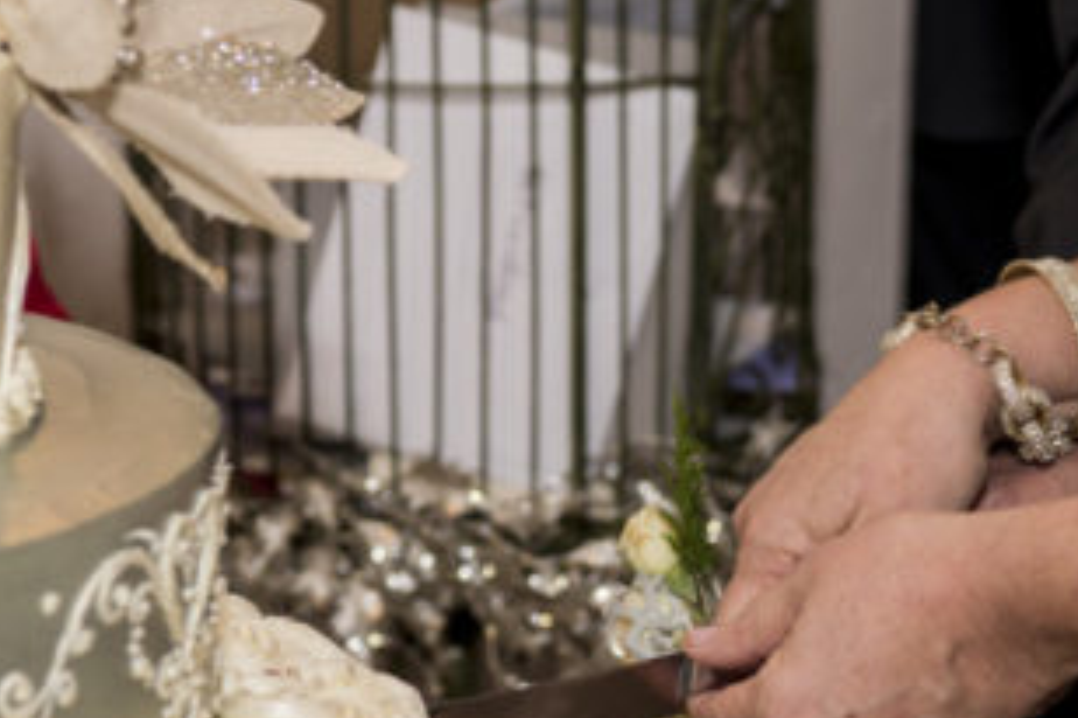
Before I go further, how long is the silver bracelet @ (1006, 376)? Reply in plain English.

About 0.07 m.

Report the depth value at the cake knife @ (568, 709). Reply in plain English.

Estimated at 1.32 m.

